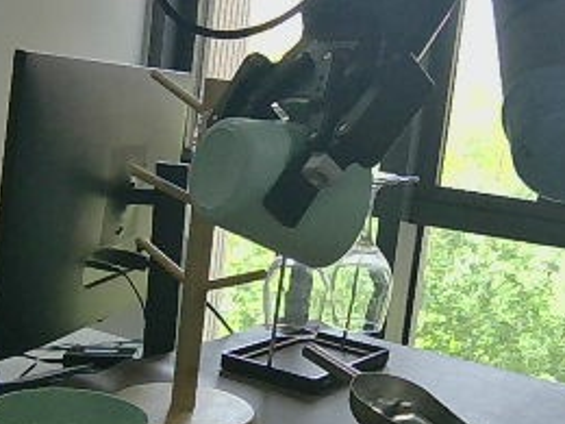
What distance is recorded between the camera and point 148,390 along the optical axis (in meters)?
1.048

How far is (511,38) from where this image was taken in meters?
0.611

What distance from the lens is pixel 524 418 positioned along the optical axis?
114.9 centimetres

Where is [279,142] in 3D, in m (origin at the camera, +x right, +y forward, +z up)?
(-0.002, 0.524, 0.036)

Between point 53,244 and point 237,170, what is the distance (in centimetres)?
63.4

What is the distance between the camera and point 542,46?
59.1 centimetres

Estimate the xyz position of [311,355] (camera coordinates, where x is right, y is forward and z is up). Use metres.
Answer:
(0.034, 1.181, -0.169)

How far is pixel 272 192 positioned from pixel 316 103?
5.6cm

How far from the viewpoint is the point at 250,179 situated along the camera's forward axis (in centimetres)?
51.3

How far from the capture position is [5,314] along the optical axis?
1.030 metres

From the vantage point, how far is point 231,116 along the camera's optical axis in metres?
0.581

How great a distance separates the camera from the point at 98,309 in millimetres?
1242

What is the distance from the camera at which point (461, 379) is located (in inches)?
51.04

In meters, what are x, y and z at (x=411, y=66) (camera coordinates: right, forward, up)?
(0.066, 0.516, 0.074)
